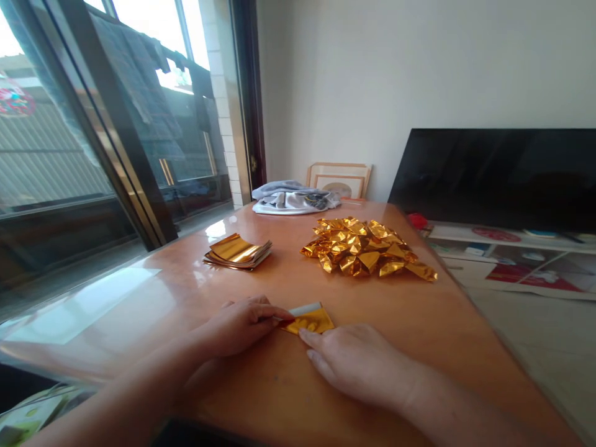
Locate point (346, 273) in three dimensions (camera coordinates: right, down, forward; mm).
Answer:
(119, 160, 474)

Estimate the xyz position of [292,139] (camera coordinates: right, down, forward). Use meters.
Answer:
(-0.042, -0.847, 1.542)

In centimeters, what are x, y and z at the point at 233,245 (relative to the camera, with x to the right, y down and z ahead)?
(-18.3, 8.3, 56.5)

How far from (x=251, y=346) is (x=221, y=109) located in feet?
5.271

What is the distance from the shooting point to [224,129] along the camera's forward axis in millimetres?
1369

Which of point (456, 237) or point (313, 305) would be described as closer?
point (313, 305)

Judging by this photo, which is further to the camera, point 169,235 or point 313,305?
point 169,235

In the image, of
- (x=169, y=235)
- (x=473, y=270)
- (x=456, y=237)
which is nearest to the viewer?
(x=169, y=235)

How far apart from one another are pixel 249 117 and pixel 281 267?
4.209 ft

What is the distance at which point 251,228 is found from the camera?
5.533 ft

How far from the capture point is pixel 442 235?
1.242m

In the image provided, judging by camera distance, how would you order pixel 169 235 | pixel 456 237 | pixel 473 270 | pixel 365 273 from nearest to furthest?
pixel 365 273, pixel 169 235, pixel 456 237, pixel 473 270

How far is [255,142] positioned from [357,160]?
2.973 ft

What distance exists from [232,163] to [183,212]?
1.756m

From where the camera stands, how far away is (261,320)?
302mm

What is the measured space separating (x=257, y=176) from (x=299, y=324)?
1.415 m

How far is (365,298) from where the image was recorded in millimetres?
399

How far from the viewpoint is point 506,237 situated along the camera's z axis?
1.326m

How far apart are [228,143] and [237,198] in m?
0.523

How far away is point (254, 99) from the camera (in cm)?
124.2

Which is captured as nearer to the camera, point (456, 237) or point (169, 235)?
point (169, 235)

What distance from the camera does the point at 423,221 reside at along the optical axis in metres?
1.356

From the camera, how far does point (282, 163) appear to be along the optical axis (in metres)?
1.584
